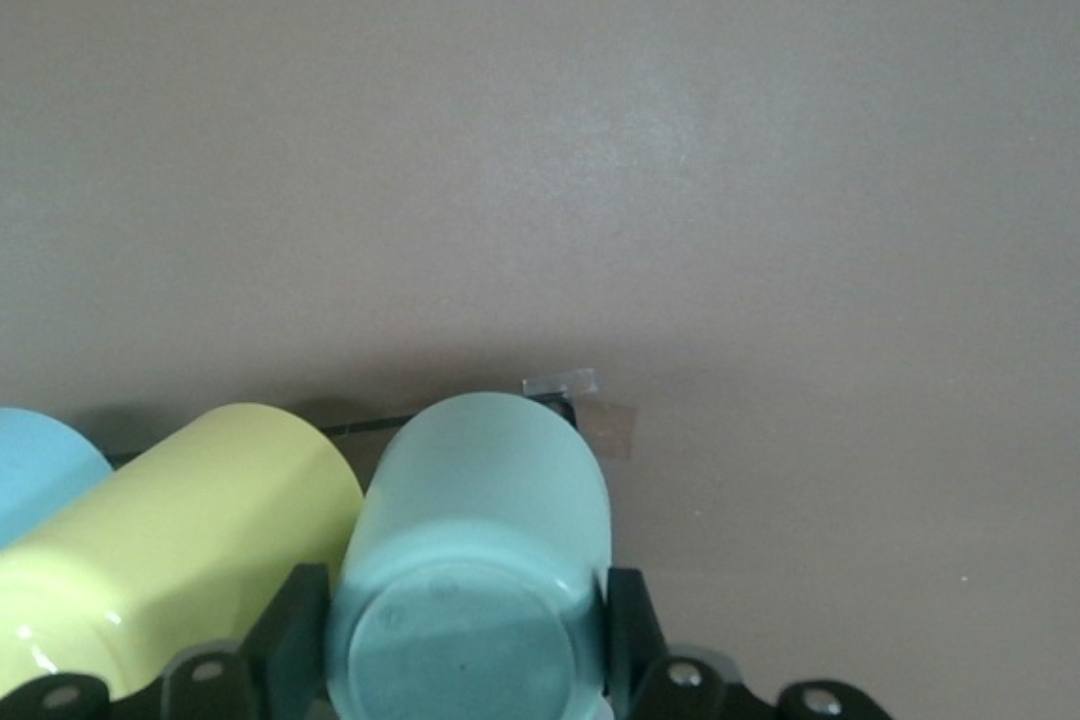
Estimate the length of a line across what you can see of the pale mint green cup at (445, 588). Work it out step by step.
Physical span ≈ 5.1 cm
Edges: (339, 584), (604, 596)
Apparent span = √((604 - 339)² + (596 - 584)²) = 265 px
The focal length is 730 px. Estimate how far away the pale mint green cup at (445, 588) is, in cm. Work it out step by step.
Distance from the camera = focal length × physical span / apparent span = 730 × 5.1 / 265 = 14.0 cm
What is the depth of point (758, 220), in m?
0.300
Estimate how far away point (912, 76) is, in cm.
29.4
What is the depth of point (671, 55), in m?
0.294
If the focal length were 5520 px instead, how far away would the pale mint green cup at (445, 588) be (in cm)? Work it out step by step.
Distance from the camera = focal length × physical span / apparent span = 5520 × 5.1 / 265 = 106.2 cm
